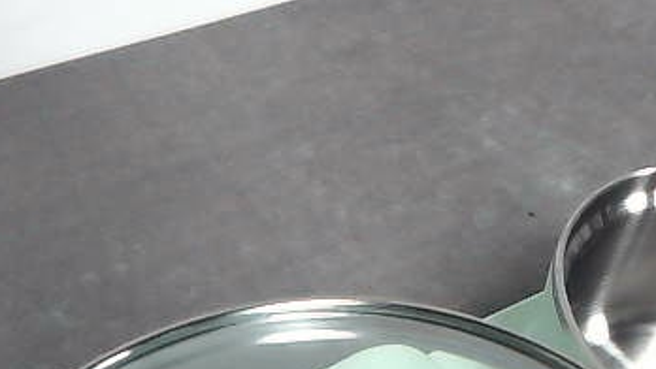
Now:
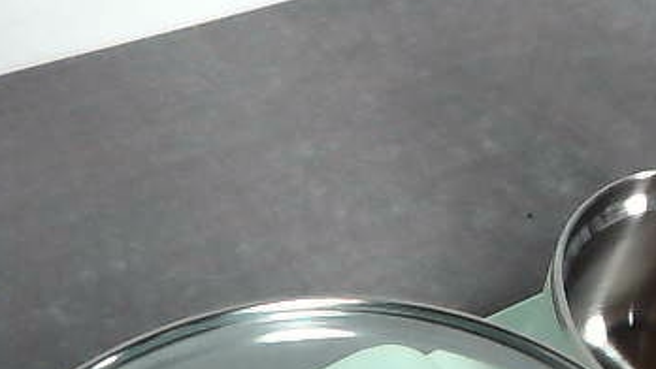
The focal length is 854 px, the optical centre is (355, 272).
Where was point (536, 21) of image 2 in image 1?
[536, 20]
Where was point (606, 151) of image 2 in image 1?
[606, 149]
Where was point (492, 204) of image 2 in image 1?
[493, 203]
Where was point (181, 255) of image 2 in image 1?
[182, 256]
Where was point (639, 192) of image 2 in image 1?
[640, 190]
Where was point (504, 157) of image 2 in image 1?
[504, 156]
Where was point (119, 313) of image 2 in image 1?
[121, 315]
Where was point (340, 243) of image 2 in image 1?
[341, 244]
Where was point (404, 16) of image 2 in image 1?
[403, 15]
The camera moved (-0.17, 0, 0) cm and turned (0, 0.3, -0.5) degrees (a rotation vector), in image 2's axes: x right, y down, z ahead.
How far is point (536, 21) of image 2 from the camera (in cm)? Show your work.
Match in image 1: (536, 20)
Lens distortion: small
Without the rotation = (536, 20) rotated by (0, -0.3, 0.5) degrees = (534, 22)
Parallax in x = 534 − 536 = -2 px, too small to triangulate
Depth ≈ 69.5 cm
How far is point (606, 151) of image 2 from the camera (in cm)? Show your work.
Match in image 1: (606, 149)
Lens distortion: small
Without the rotation = (606, 149) rotated by (0, -0.3, 0.5) degrees = (602, 151)
Parallax in x = 602 − 606 = -4 px, too small to triangulate
Depth ≈ 59.4 cm
